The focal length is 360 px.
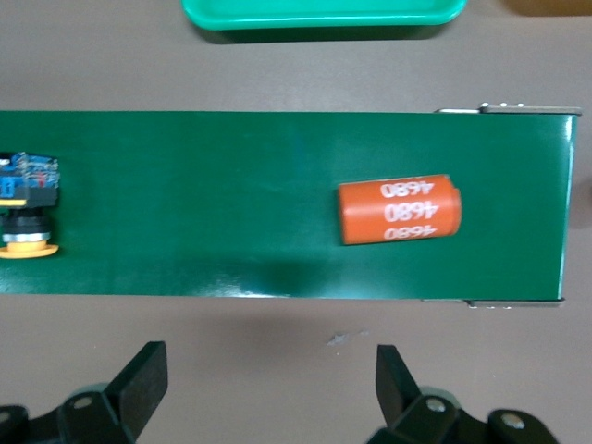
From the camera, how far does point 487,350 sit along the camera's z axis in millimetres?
371

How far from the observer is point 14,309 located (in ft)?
1.23

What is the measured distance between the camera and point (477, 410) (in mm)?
378

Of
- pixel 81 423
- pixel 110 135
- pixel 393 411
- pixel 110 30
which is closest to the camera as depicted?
pixel 81 423

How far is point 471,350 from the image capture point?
1.216 ft

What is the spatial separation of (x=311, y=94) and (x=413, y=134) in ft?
0.38

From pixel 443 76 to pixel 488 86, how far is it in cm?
4.5

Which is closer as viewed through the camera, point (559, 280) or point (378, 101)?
point (559, 280)

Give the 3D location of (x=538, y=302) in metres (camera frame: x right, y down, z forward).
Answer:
(0.198, 0.066, 0.293)

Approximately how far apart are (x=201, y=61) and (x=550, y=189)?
1.078 ft

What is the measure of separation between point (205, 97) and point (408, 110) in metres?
0.20

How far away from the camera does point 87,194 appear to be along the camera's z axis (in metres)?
0.28

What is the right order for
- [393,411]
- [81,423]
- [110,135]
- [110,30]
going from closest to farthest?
[81,423], [393,411], [110,135], [110,30]

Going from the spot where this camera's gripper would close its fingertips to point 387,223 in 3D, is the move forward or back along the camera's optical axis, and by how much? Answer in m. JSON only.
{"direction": "forward", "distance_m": 0.100}

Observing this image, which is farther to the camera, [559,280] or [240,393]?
[240,393]

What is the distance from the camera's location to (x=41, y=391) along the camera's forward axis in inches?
15.12

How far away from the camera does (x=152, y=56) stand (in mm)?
344

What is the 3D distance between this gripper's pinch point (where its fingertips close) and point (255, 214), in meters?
0.14

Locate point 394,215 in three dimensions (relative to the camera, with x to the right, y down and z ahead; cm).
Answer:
(7.0, -0.6, 26.2)

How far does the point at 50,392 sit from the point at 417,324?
0.40 m

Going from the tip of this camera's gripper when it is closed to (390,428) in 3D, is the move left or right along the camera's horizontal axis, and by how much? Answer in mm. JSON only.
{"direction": "right", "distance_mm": 34}

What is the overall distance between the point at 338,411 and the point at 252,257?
0.698 feet

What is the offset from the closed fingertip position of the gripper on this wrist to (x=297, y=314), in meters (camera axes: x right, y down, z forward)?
(0.010, 0.035, 0.206)

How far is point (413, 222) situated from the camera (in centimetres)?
26.3

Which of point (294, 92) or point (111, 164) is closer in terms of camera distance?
point (111, 164)

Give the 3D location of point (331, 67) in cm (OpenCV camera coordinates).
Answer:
(3.2, -14.9, 34.2)

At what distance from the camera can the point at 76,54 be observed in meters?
0.34
